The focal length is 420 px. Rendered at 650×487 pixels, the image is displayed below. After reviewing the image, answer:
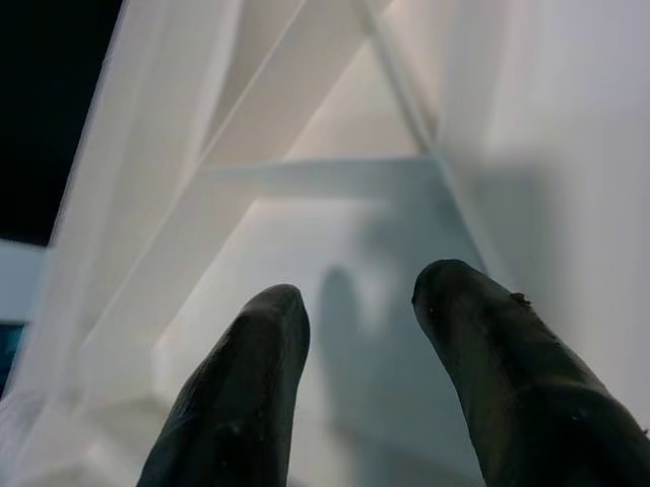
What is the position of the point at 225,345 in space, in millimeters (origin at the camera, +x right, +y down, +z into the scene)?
(-18, 17, 71)

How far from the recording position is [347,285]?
5.49 inches

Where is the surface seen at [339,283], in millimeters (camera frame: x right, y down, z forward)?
(4, 14, 143)

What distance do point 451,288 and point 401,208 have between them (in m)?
0.056

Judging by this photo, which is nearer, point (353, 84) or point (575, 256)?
point (575, 256)

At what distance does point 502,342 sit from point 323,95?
138 mm

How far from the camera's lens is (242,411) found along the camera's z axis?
0.061m

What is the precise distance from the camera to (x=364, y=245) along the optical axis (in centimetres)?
14.1

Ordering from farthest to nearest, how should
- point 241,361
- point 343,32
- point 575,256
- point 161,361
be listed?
point 161,361 > point 343,32 > point 575,256 > point 241,361

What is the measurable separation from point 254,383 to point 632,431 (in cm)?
5.4

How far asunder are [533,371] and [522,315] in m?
0.012

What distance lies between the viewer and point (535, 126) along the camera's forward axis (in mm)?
113

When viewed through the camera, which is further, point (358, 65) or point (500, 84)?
point (358, 65)

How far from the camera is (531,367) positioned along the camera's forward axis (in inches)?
2.40

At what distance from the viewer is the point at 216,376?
0.211 ft

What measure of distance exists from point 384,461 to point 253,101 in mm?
143

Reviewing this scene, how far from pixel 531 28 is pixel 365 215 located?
7.5 cm

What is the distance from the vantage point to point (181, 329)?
212 millimetres

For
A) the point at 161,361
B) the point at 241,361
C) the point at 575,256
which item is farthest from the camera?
the point at 161,361

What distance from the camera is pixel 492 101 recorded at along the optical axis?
0.395 feet

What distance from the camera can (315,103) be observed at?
178 mm

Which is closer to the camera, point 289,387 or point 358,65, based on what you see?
point 289,387

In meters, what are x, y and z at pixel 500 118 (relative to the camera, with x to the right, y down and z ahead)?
(0.049, -0.037, 0.118)
